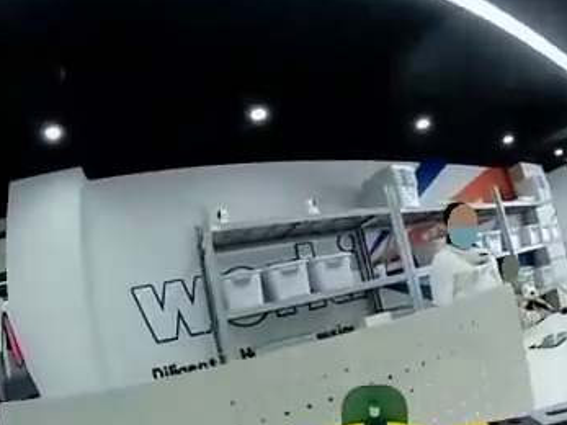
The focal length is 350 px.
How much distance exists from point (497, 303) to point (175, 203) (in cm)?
270.6

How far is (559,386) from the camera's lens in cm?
63.9

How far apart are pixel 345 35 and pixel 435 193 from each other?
2.242 metres

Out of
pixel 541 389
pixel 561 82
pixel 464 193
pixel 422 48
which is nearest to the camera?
pixel 541 389

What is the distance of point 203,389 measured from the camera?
0.292m

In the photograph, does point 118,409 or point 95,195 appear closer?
point 118,409

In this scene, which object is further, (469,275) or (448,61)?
(448,61)

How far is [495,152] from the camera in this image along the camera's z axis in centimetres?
421.0

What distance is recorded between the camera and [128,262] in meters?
2.544

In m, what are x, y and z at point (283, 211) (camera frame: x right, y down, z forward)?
(-0.001, -0.008, 3.099)

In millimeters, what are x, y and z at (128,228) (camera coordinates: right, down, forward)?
(-1285, 82, 2637)

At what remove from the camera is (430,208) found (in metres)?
2.911

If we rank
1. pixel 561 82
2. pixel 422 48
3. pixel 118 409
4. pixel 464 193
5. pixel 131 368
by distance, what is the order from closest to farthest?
pixel 118 409
pixel 131 368
pixel 422 48
pixel 561 82
pixel 464 193

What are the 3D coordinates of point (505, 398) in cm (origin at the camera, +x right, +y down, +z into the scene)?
(31.9, 27.3, 37.8)

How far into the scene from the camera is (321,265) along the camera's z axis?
2.362 metres

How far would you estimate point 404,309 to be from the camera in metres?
2.961

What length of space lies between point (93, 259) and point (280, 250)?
5.239ft

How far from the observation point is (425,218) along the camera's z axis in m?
3.203

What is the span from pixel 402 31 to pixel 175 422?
2.818m

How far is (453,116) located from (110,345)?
3.986 metres

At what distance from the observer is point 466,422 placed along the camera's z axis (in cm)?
34.9

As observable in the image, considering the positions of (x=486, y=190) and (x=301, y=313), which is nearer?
(x=301, y=313)

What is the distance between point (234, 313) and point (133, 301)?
0.963 m
